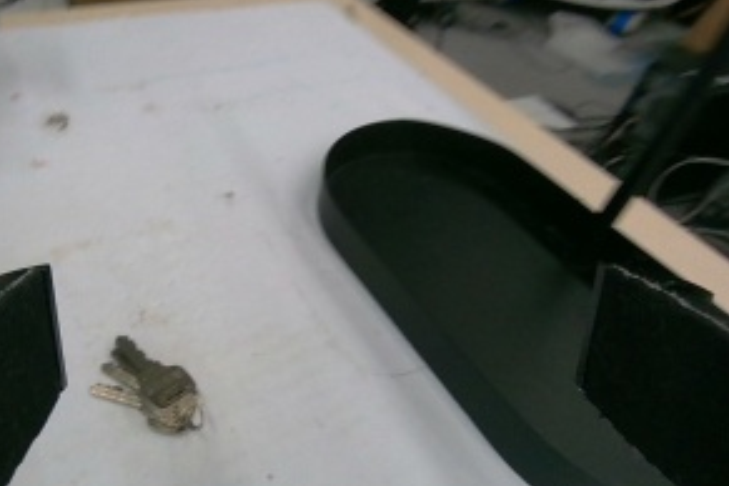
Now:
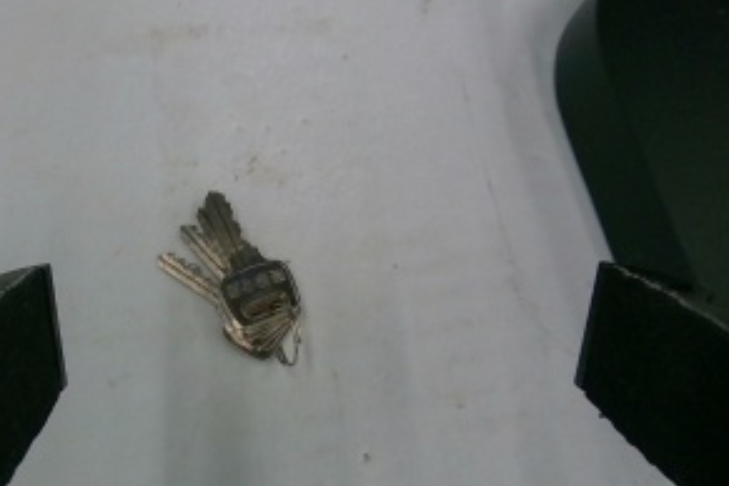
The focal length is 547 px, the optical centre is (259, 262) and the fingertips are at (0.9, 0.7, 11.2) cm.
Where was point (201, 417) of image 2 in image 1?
[146, 485]
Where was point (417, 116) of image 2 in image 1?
[243, 263]
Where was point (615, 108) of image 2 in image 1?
[353, 230]
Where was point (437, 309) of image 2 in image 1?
[288, 371]
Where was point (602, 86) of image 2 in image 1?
[342, 220]
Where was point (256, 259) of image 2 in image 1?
[159, 368]
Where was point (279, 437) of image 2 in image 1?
[206, 481]
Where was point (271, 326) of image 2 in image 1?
[181, 407]
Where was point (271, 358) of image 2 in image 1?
[186, 430]
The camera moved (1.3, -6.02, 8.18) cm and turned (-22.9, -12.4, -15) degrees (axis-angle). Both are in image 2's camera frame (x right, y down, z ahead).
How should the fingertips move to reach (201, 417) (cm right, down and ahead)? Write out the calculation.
In image 1: (146, 485)
Lens distortion: small
With the camera's turn undone = (146, 485) rotated by (22.9, 12.4, 15) degrees = (248, 236)
Disparity in y = 236 - 417 = -181 px
Pixels from centre = 236 - 262 = -26 px
Depth = (focal length * move down - pixels from centre * move ahead) / disparity = (547 * (-6.02) - (-26) * 8.18) / (-181) = (-3292.94 - (-212.68)) / (-181) = -3080.26 / (-181) = 17.0 cm
Right of the camera = (x - centre x) * depth / focal length = (201 - 259) * 17.0 / 547 = -1.8 cm
Down from the camera = (y - centre y) * depth / focal length = (417 - 262) * 17.0 / 547 = 4.8 cm
From the fingertips = (right, down, depth) - fingertips = (-1.8, 4.8, 17.0) - (0.9, 0.7, 11.2) = (-2.7, 4.1, 5.8) cm
Is that point where the fingertips would close? no
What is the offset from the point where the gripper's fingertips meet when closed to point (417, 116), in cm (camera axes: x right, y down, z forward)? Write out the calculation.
In image 1: (243, 263)
Lens distortion: small
With the camera's turn undone = (243, 263) rotated by (22.9, 12.4, 15) degrees = (398, 44)
Disparity in y = 44 - 116 = -72 px
Pixels from centre = 44 - 262 = -218 px
Depth = (focal length * move down - pixels from centre * move ahead) / disparity = (547 * (-6.02) - (-218) * 8.18) / (-72) = (-3292.94 - (-1783.24)) / (-72) = -1509.7 / (-72) = 21.0 cm
Right of the camera = (x - centre x) * depth / focal length = (417 - 259) * 21.0 / 547 = 6.1 cm
Down from the camera = (y - centre y) * depth / focal length = (116 - 262) * 21.0 / 547 = -5.6 cm
From the fingertips = (right, down, depth) - fingertips = (6.1, -5.6, 21.0) - (0.9, 0.7, 11.2) = (5.2, -6.3, 9.8) cm
Is that point where the fingertips would close? no
